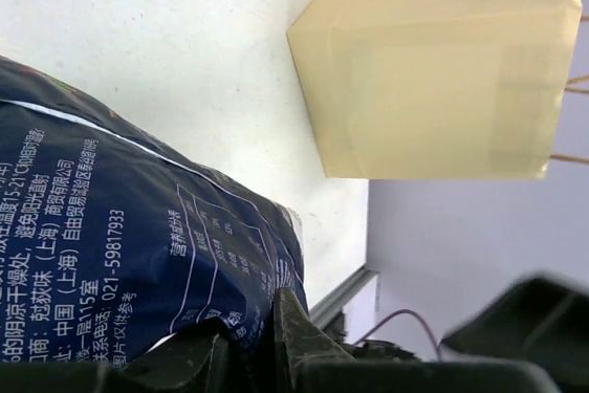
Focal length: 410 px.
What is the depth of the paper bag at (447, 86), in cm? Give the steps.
Real size ≈ 26.2 cm
Endpoints: (302, 86), (564, 86)
Size in pixels = 564 − 302 = 262 px
Distance = focal length × real size ÷ size in pixels = 410 × 26.2 ÷ 262 = 41.0 cm
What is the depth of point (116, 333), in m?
0.098
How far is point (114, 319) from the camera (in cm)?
9.7
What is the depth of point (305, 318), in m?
0.108
